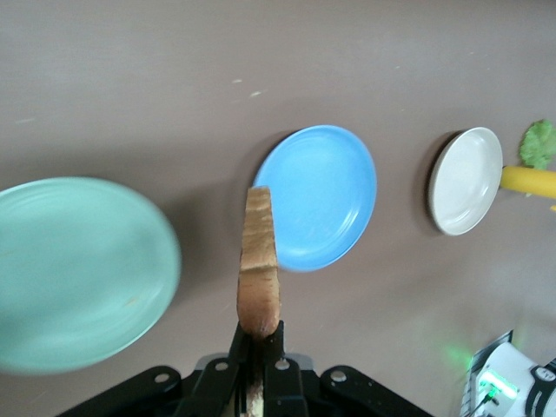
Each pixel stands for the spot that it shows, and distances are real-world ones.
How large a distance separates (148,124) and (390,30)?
353mm

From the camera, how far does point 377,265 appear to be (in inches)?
22.79

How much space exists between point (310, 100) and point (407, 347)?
1.790 feet

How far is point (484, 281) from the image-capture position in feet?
2.577

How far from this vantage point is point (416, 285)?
65.1cm

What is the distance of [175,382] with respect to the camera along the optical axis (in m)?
0.110

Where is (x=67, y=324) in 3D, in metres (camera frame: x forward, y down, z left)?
(0.350, 0.118, 0.224)

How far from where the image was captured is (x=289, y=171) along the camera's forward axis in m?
0.435

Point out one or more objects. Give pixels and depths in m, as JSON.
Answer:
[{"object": "slice", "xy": [259, 270], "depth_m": 0.144}, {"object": "bare blue plate", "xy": [321, 201], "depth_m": 0.473}]

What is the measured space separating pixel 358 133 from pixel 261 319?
40.1 cm

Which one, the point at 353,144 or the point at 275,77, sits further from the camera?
the point at 353,144

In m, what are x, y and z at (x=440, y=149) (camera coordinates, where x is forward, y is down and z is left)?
(0.581, -0.108, -0.278)

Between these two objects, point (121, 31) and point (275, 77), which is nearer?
point (121, 31)

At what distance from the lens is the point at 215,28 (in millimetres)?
355

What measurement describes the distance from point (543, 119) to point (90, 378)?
36.97 inches

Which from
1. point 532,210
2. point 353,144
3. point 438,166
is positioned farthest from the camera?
point 532,210

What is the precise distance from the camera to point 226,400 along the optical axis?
0.098 m

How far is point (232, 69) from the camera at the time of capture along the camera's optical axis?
375 mm
